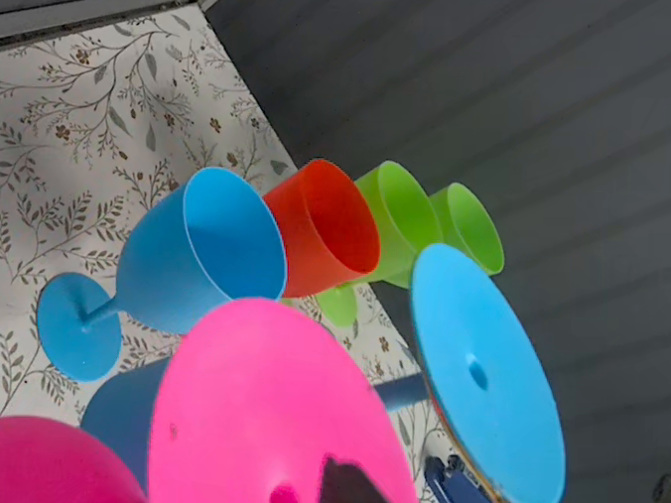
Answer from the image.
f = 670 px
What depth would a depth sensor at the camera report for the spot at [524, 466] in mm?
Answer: That's 234 mm.
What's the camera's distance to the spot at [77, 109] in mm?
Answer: I'd estimate 547 mm.
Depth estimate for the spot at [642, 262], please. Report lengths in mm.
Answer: The spot at [642, 262] sits about 797 mm away.
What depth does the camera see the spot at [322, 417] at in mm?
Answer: I'd say 161 mm.
